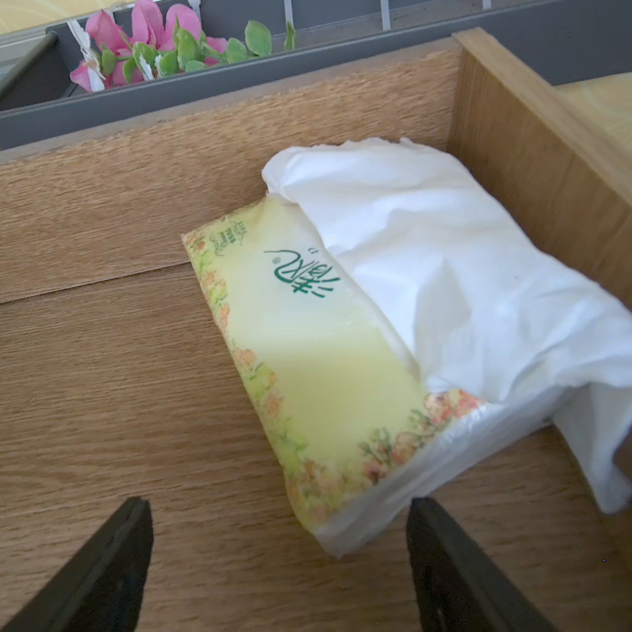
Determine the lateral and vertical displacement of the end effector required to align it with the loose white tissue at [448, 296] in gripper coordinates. In the gripper's frame, pointing the fingers straight at the loose white tissue at [448, 296] calls for a shift of 4.7 cm to the right and 4.5 cm up.
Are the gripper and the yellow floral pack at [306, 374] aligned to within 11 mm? No
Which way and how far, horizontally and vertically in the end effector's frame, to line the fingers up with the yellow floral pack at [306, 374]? You'd move 0.9 cm to the right and 2.6 cm up.
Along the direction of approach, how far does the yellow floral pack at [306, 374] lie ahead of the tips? About 2.2 cm along the axis.
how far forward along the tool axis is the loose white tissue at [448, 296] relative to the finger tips Something like 2.9 cm.
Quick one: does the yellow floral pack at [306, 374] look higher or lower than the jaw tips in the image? The yellow floral pack at [306, 374] is higher in the image.
